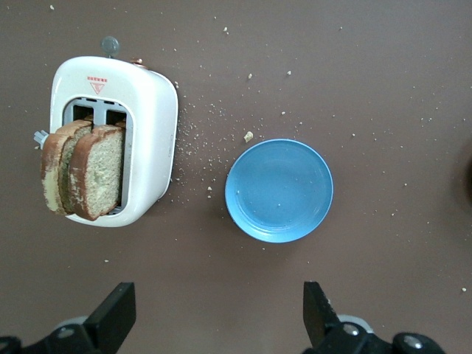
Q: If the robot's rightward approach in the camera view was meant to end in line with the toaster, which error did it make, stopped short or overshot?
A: overshot
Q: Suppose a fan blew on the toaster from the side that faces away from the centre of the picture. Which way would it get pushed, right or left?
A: right
